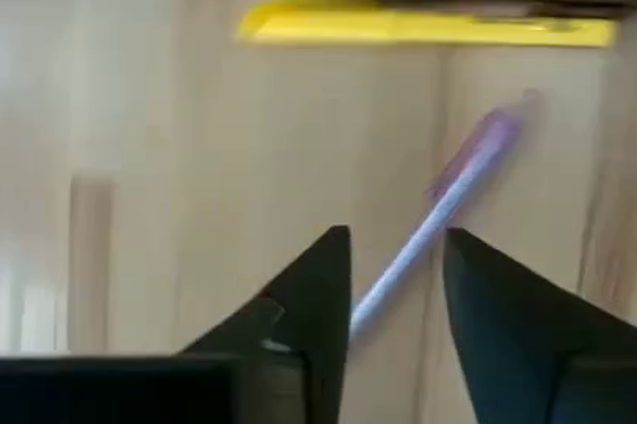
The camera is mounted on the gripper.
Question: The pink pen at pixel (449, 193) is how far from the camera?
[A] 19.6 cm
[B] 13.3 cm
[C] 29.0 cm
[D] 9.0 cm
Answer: [A] 19.6 cm

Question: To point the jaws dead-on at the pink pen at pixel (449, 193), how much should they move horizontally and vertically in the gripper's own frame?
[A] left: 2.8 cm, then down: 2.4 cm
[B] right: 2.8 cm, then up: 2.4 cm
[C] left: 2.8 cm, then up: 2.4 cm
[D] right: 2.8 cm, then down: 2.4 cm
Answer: [D] right: 2.8 cm, then down: 2.4 cm

